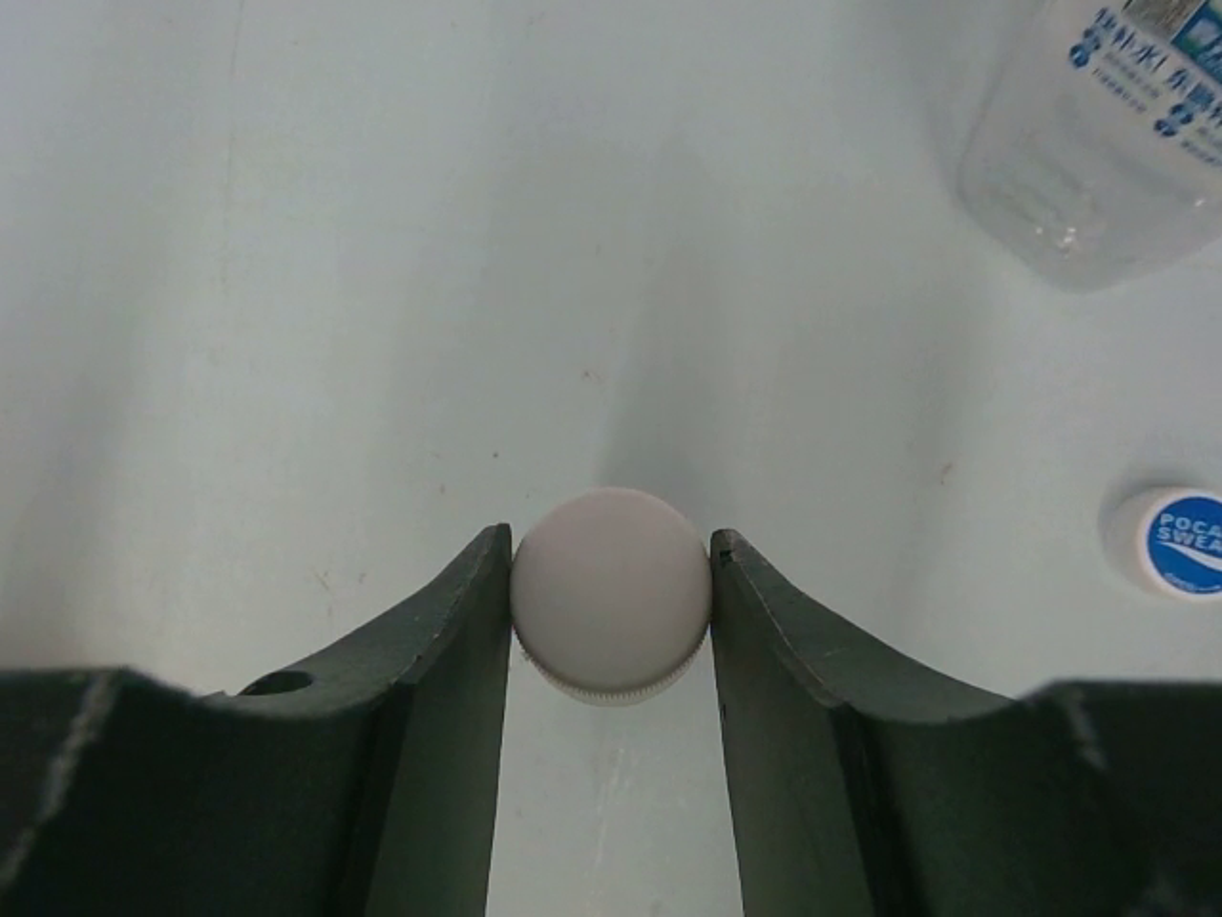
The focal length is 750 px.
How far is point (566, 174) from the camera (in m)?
0.231
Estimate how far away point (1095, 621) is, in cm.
19.6
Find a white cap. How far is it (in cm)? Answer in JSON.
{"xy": [1165, 533], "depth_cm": 18.7}
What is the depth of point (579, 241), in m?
0.228
